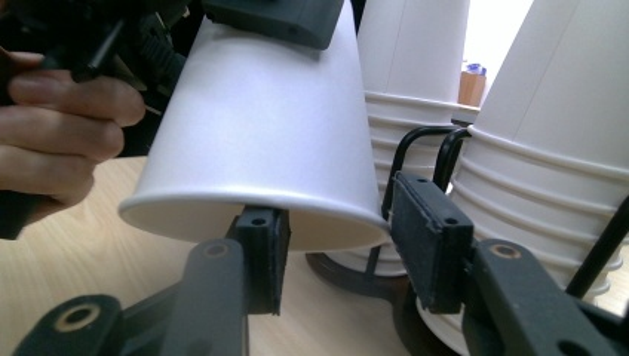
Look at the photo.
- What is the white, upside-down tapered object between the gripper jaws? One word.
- Cup
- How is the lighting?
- The scene is well lit, with a very bright, washed-out area in the background at the upper right.
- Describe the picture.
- Black gripper jaws reach around the rim of an upside-down white paper cup, with a hand and another black device at the left and stacks of white cups in a black wire holder at the right, above a light wood surface.
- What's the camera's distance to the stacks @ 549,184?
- approx. 144 millimetres
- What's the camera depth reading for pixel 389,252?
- approx. 238 millimetres
